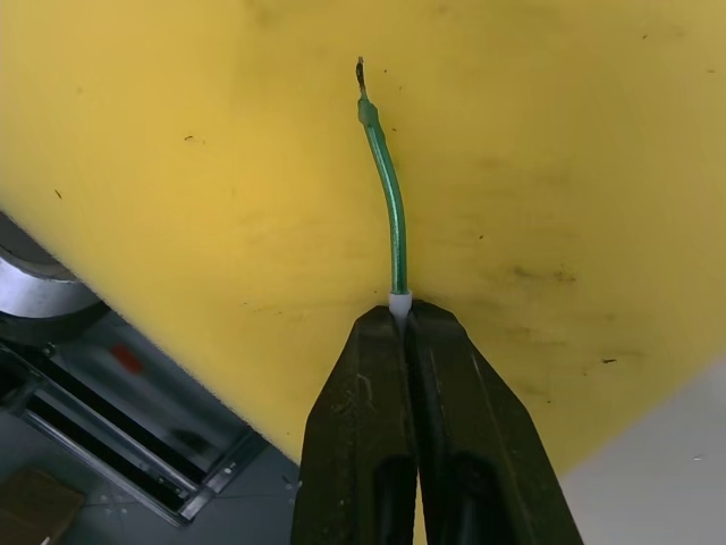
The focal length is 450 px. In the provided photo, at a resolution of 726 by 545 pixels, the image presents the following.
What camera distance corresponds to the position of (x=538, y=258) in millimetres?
94

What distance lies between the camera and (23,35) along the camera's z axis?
3.50 inches

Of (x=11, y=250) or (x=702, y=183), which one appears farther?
(x=11, y=250)

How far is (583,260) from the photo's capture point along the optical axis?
0.093 metres

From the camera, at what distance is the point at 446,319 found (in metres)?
0.090

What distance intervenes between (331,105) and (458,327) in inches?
2.00

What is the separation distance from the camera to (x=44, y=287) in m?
0.243

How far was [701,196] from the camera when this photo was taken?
0.088 m

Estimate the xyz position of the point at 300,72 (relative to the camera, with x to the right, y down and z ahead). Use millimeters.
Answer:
(-12, -39, 87)

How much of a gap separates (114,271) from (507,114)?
9.2cm

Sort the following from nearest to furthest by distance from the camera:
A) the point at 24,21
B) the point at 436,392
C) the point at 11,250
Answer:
the point at 436,392
the point at 24,21
the point at 11,250

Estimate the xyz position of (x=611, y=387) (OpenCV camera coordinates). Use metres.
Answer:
(0.057, 0.027, 0.101)

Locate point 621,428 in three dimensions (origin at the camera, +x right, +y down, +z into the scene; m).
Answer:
(0.064, 0.039, 0.108)

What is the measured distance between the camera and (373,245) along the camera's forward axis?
95 millimetres

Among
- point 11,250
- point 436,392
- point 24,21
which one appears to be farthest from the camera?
point 11,250

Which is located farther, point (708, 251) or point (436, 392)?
point (708, 251)

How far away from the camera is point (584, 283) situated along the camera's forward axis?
0.094 metres

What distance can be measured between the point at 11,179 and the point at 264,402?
0.250 feet

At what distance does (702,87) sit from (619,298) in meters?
0.043

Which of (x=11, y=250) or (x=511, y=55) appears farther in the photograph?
(x=11, y=250)

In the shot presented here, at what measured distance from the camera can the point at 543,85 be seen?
0.084 metres

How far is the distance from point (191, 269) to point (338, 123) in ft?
0.152

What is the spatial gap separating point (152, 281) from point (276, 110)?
0.157 feet
